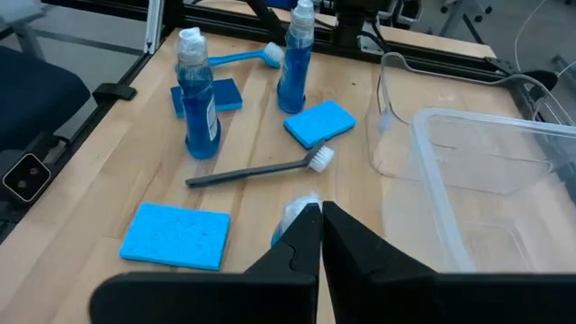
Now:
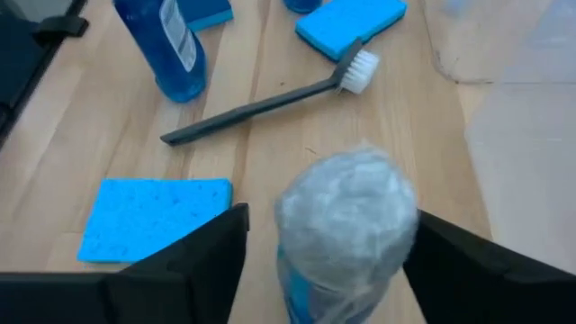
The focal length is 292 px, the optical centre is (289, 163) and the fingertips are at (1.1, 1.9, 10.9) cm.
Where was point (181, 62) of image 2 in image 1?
[209, 134]
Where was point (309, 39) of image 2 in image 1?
[291, 131]
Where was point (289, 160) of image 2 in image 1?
[269, 209]
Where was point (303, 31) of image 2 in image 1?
[288, 126]
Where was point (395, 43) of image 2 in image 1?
[346, 143]
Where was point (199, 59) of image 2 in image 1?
[218, 133]
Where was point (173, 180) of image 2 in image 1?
[190, 210]
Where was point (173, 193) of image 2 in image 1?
[190, 218]
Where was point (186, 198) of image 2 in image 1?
[199, 222]
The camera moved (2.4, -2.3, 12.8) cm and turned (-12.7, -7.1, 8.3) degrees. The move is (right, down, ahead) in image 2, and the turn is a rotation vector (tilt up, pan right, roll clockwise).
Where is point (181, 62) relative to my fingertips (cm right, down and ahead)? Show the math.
Match in image 1: (209, 134)
Lens distortion: small
Corrected for the turn = (209, 134) rotated by (12.7, 7.1, -8.3) degrees = (236, 78)
Shift in x = 236 - 181 = 55 px
Pixels from centre = 236 - 289 = -53 px
Depth = (focal length · move right - pixels from centre · move ahead) / shift = (292 · 2.4 - (-53) · 12.8) / 55 = (700.8 - (-678.4)) / 55 = 1379.2 / 55 = 25.1 cm
Right of the camera = (x - centre x) · depth / focal length = (181 - 289) · 25.1 / 292 = -9.3 cm
Down from the camera = (y - centre y) · depth / focal length = (62 - 163) · 25.1 / 292 = -8.7 cm
Offset = (right, down, depth) - fingertips = (-9.3, -8.7, 25.1) - (1.1, 1.9, 10.9) = (-10.4, -10.6, 14.2) cm
Between the fingers? no
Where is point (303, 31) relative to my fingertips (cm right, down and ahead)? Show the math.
Match in image 1: (288, 126)
Lens distortion: small
Corrected for the turn = (288, 126) rotated by (12.7, 7.1, -8.3) degrees = (315, 55)
Shift in y = 55 - 31 = 24 px
Pixels from centre = 55 - 163 = -108 px
Depth = (focal length · move down - pixels from centre · move ahead) / shift = (292 · (-2.3) - (-108) · 12.8) / 24 = (-671.6 - (-1382.4)) / 24 = 710.8 / 24 = 29.6 cm
Right of the camera = (x - centre x) · depth / focal length = (303 - 289) · 29.6 / 292 = 1.4 cm
Down from the camera = (y - centre y) · depth / focal length = (31 - 163) · 29.6 / 292 = -13.4 cm
Offset = (right, down, depth) - fingertips = (1.4, -13.4, 29.6) - (1.1, 1.9, 10.9) = (0.3, -15.3, 18.7) cm
Between the fingers? no
